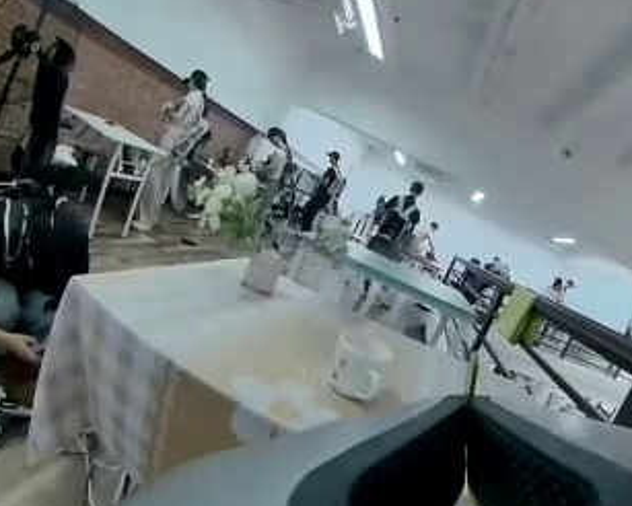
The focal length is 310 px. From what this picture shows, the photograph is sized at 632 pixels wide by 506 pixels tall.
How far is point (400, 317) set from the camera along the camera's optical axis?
319.2cm

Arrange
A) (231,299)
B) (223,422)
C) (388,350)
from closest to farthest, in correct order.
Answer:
(223,422) < (388,350) < (231,299)

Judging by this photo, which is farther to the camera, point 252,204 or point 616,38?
point 616,38

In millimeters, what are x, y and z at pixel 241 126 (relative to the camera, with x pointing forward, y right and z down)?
(4360, -1081, -1689)

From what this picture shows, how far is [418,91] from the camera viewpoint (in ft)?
12.932

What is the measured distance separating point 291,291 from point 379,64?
4396 mm

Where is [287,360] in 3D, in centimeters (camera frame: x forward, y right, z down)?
(53.0, -5.4, 17.7)

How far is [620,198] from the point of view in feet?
9.257

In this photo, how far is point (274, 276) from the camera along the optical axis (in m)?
0.784

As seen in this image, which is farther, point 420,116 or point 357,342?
point 420,116

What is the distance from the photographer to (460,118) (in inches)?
147.72

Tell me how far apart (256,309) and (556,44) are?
11.161ft

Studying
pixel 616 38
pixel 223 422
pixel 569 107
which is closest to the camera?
pixel 223 422

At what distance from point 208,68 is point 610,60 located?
4123 mm

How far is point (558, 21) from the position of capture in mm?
1762

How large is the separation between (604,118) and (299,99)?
4.290 meters

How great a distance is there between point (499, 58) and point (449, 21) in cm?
67.9

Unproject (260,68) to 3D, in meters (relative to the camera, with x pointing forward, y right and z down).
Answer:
(3.904, -0.853, -2.312)

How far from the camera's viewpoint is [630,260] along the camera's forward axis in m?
2.782

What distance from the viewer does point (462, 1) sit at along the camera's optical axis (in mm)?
2256

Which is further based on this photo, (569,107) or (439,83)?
(439,83)

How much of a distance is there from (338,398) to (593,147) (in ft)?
15.321

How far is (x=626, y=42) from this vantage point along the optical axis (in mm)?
1404
